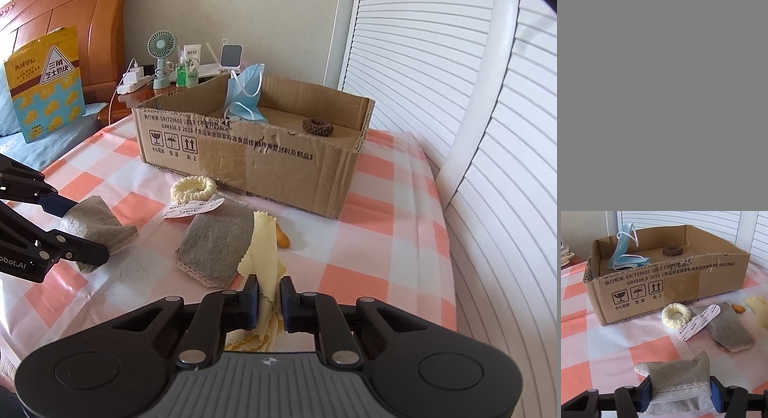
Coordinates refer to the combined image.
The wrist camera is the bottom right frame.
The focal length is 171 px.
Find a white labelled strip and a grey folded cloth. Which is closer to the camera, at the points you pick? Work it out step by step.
White labelled strip: at (700, 321), depth ≈ 21.9 cm
Grey folded cloth: at (679, 376), depth ≈ 14.0 cm
Compare the depths: 14.0 < 21.9
Closer: grey folded cloth
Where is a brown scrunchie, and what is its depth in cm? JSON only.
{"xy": [672, 251], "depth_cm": 35.1}
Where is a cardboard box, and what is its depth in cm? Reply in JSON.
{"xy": [665, 286], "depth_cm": 22.3}
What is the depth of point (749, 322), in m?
0.247
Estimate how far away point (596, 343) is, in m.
0.210
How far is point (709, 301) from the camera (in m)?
0.273
